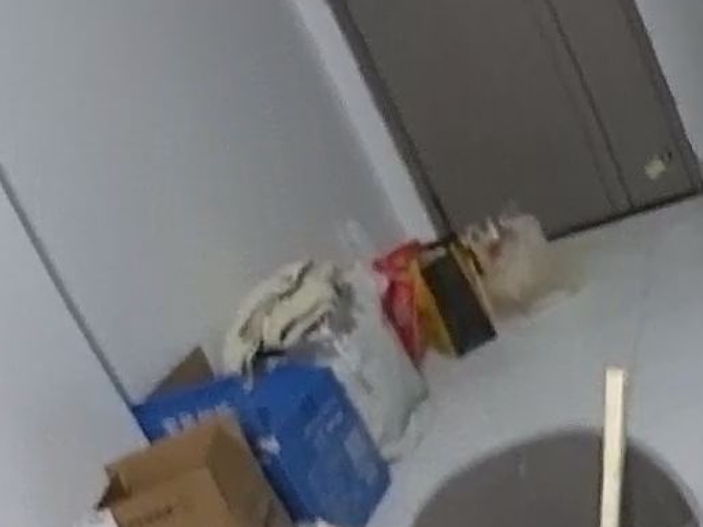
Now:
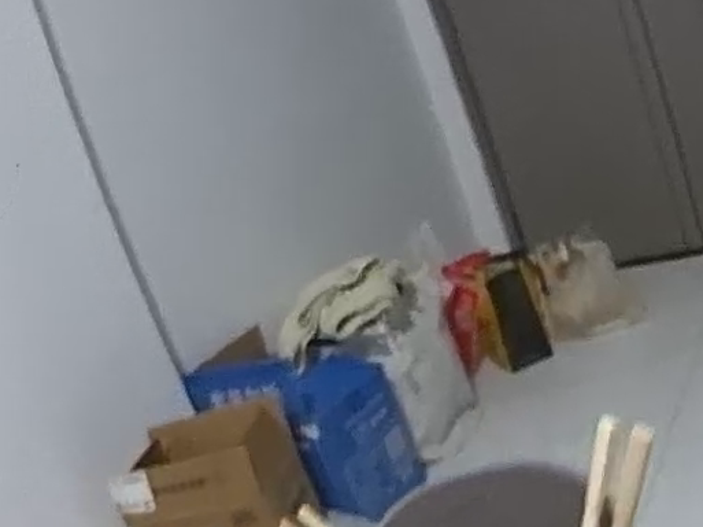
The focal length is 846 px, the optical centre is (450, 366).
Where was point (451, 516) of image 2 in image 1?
[485, 500]
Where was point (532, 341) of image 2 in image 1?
[474, 324]
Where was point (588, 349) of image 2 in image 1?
[531, 324]
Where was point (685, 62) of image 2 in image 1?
[591, 27]
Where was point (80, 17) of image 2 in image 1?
out of view
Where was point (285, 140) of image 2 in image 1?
[201, 154]
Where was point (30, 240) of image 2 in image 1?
out of view
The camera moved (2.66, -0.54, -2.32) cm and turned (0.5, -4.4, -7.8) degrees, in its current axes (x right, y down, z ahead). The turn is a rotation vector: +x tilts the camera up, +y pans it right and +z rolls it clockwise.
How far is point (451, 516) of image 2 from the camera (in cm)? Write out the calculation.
In image 1: (485, 500)
Lens distortion: small
With the camera's turn undone = (485, 500) rotated by (-0.5, 4.4, 7.8) degrees = (531, 516)
Disparity in x = 531 - 451 = 80 px
Pixels from centre = 531 - 450 = 81 px
Depth = (focal length · move right - pixels from centre · move ahead) / disparity = (846 · 2.66 - 81 · (-2.32)) / 80 = (2250.36 - (-187.92)) / 80 = 2438.28 / 80 = 30.5 cm
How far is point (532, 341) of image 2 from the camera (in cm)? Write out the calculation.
In image 1: (474, 324)
Lens distortion: small
With the camera's turn undone = (474, 324) rotated by (-0.5, 4.4, 7.8) degrees = (544, 339)
Disparity in x = 544 - 532 = 12 px
Pixels from centre = 544 - 450 = 94 px
Depth = (focal length · move right - pixels from centre · move ahead) / disparity = (846 · 2.66 - 94 · (-2.32)) / 12 = (2250.36 - (-218.08)) / 12 = 2468.44 / 12 = 205.7 cm
